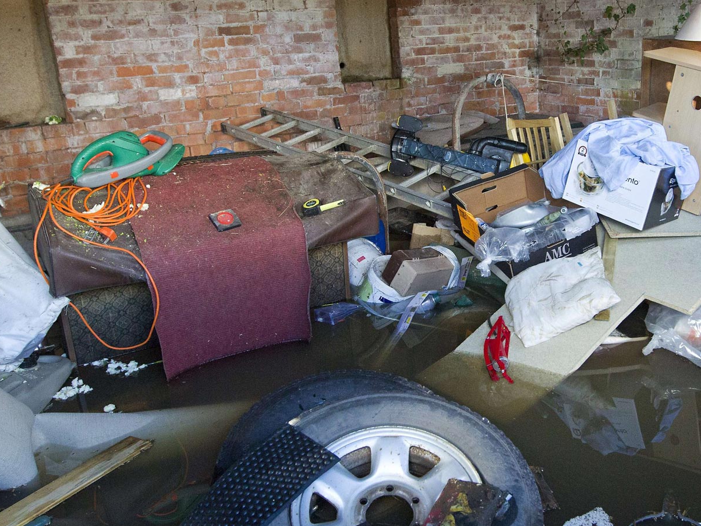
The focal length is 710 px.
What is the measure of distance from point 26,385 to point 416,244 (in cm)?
235

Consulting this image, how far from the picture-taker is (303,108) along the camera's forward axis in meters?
6.36

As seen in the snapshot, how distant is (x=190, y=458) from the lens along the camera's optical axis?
2.94m

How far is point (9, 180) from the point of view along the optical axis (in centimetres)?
551

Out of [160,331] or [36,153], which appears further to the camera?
[36,153]

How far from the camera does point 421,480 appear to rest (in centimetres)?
215

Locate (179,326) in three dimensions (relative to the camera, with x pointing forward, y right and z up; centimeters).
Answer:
(355, -82, -31)

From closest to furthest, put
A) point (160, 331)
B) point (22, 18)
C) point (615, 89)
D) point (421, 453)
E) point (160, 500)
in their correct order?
point (421, 453) < point (160, 500) < point (160, 331) < point (22, 18) < point (615, 89)

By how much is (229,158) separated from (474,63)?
3595 mm

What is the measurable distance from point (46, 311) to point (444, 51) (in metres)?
4.65

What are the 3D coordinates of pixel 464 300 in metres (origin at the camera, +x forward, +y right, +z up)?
(4.12, 0.67, -0.22)

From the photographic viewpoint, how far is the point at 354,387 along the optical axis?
8.02 ft

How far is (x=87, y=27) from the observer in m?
5.44

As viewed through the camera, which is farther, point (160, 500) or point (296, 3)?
point (296, 3)

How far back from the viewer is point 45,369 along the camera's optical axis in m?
3.65

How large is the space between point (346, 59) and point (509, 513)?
5.32m

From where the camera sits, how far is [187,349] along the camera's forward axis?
358 cm

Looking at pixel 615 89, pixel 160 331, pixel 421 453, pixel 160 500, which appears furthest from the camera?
pixel 615 89

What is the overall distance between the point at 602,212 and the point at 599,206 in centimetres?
4

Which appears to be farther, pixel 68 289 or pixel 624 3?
pixel 624 3

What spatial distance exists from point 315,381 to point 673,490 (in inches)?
52.6

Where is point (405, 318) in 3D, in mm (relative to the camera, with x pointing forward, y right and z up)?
(3919, 311, -307)

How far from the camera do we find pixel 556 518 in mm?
2365
